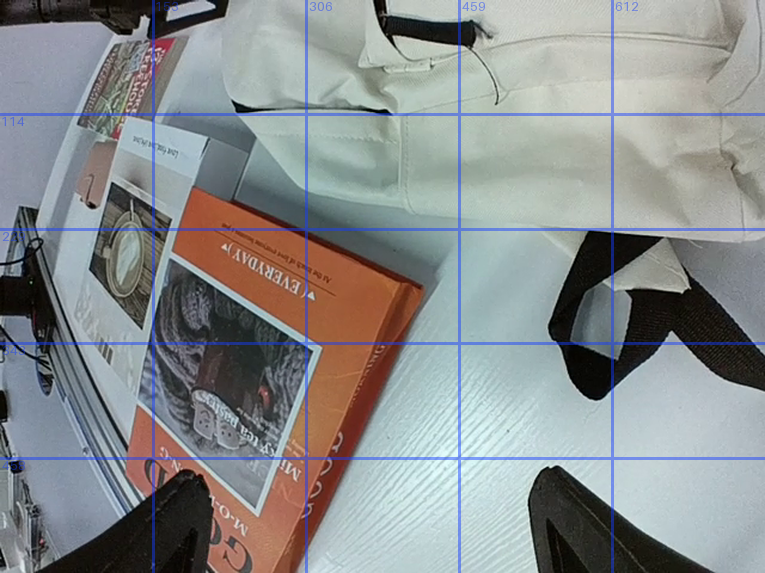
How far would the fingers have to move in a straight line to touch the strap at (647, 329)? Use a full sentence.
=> From the end effector fingertips to the strap at (647, 329) it is 14.5 centimeters.
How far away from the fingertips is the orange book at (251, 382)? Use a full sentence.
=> From the end effector fingertips to the orange book at (251, 382) it is 16.9 centimeters.
